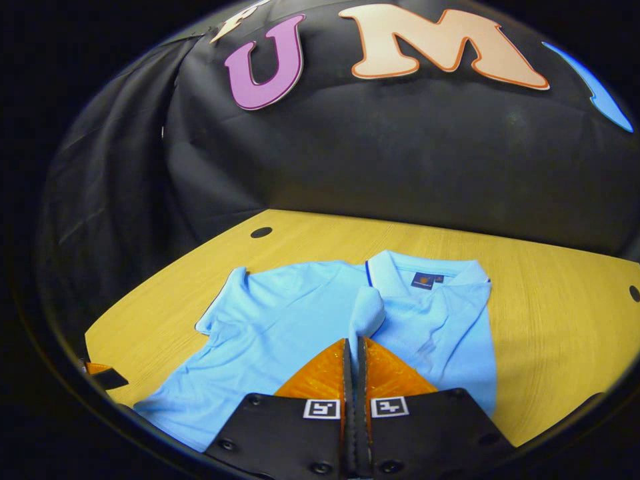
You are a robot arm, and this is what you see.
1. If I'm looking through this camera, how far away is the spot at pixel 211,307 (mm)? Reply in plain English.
Measured from the camera, the spot at pixel 211,307 is 266 mm away.
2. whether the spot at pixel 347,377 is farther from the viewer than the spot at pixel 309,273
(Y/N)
N
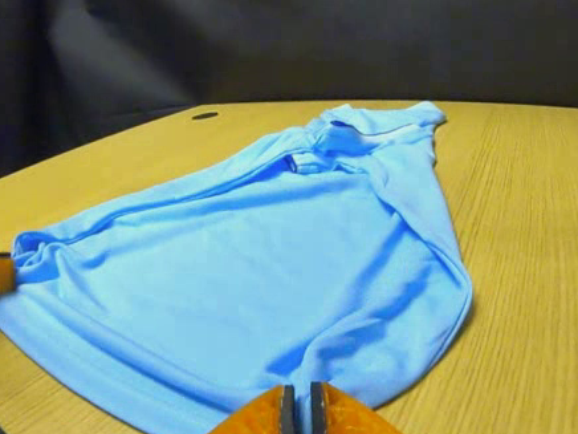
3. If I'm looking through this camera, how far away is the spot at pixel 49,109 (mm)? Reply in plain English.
Measured from the camera, the spot at pixel 49,109 is 941 mm away.
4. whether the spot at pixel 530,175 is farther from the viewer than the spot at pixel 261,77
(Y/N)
N
